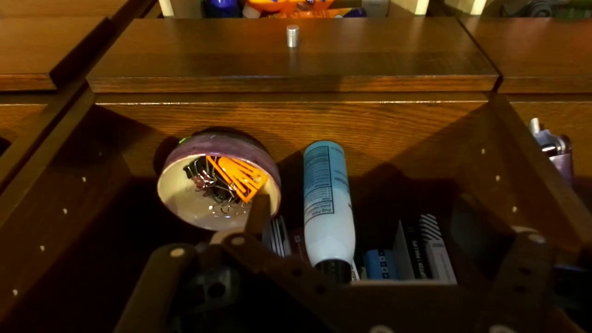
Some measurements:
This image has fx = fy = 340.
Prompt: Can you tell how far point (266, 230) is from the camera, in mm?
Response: 138mm.

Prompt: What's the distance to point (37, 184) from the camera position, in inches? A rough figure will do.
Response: 9in.

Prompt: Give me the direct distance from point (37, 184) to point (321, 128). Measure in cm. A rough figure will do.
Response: 22cm.

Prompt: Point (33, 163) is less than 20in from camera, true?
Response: Yes.

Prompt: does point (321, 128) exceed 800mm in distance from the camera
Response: No.

